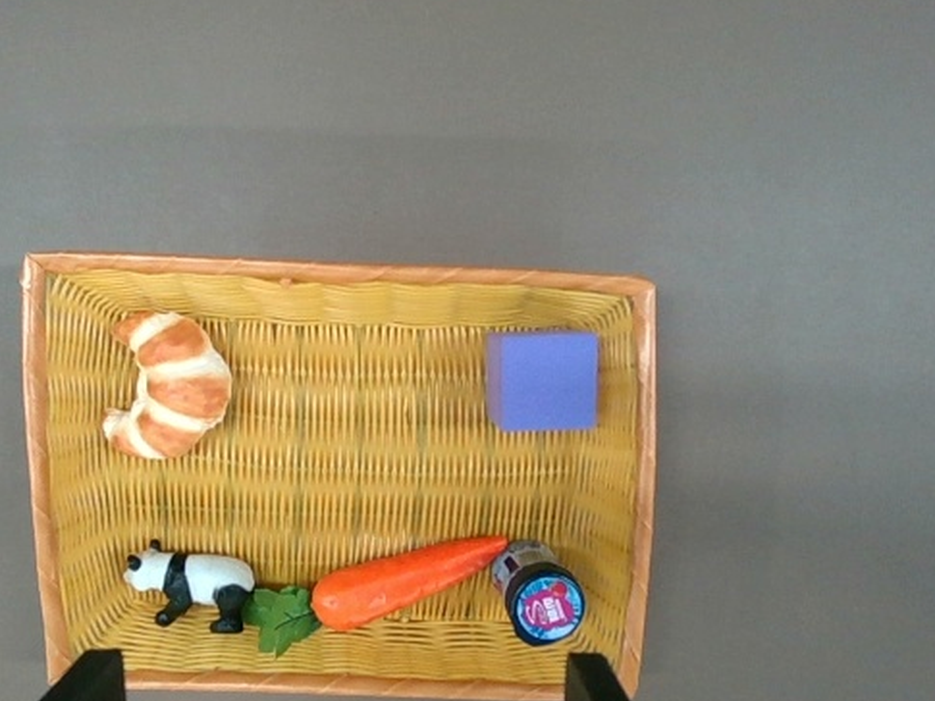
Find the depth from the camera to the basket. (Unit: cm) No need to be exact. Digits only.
54

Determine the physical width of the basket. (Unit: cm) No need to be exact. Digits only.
28

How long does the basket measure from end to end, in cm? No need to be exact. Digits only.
40

